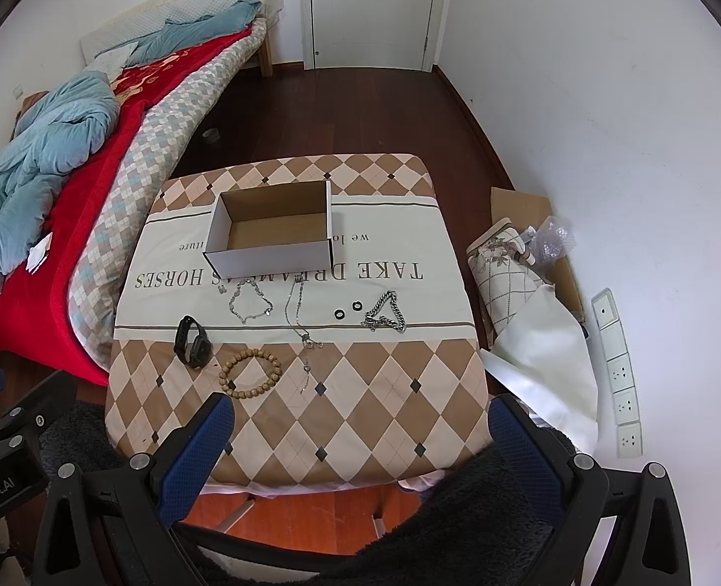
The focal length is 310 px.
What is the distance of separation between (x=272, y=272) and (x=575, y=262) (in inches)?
33.93

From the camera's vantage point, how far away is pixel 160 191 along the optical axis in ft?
1.79

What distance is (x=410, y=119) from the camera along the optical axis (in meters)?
1.46

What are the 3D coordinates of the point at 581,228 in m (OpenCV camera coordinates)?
(0.660, -0.203, 0.725)

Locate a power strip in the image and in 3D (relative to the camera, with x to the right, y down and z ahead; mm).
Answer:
[619, 373], at (675, 198, 560)

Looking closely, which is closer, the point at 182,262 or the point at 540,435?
the point at 540,435

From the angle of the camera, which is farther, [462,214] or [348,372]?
[462,214]

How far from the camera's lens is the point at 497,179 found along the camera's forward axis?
1250 mm

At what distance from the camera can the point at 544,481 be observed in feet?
0.20

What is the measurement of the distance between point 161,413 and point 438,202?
44.77 inches

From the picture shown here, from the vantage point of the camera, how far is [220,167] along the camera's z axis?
123.9cm

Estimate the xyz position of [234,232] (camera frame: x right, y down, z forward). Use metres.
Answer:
(-0.213, -0.104, 0.480)

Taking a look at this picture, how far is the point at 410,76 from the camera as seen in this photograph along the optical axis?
179.4 centimetres

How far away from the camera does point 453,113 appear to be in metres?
1.53

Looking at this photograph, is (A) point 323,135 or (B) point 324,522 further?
(A) point 323,135

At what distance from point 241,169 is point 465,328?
0.52 metres

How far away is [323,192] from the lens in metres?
0.47

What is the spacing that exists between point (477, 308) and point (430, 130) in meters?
1.03
